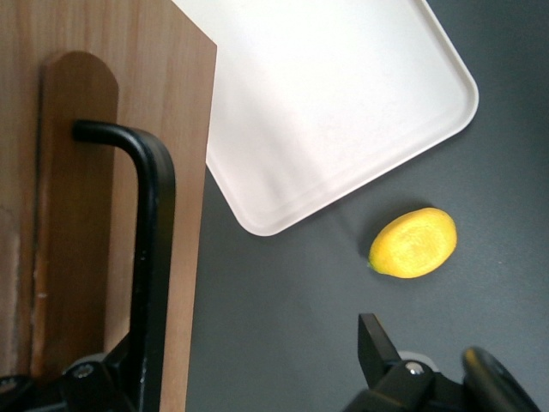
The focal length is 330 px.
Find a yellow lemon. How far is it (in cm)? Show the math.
Pixel: (418, 240)
Edge pixels: (369, 259), (455, 230)
Size in the image = sqrt((455 - 369)**2 + (259 - 230)**2) = 91 px
Real size ~ 8.1 cm
Distance from the camera = focal length * real size / size in the image = 330 * 8.1 / 91 = 29.4 cm
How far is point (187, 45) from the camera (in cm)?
17.6
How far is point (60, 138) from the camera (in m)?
0.106
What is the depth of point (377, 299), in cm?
35.0
